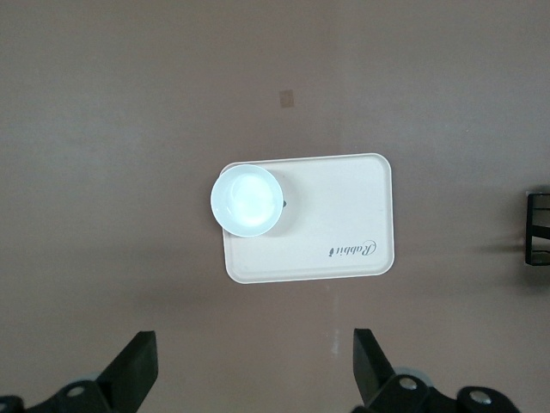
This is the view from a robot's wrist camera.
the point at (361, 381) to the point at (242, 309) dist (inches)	20.0
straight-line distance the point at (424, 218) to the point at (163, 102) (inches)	20.1
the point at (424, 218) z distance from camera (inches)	23.7
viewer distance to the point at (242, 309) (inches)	24.4
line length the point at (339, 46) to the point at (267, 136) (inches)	7.9
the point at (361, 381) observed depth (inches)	5.3
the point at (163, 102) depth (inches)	23.2
